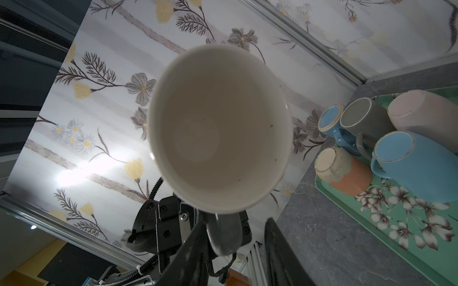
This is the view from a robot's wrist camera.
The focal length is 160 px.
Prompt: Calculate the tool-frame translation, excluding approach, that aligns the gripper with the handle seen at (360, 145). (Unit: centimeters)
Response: 27.7 centimeters to the right, then 8.6 centimeters down

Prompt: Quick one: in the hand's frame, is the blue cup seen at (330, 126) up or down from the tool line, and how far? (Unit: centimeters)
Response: 8.3 centimeters down

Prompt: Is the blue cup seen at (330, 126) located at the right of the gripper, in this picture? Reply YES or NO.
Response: YES

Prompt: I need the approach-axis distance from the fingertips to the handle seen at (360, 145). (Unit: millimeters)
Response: about 242 millimeters

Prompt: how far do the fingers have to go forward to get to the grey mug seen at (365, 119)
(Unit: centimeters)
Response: about 25.3 centimeters

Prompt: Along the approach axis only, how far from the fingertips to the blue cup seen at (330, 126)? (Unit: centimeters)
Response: about 33.1 centimeters

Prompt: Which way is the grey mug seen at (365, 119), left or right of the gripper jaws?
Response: right

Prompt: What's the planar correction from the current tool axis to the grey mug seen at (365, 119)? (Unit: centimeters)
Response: 27.7 centimeters to the right, then 3.5 centimeters down

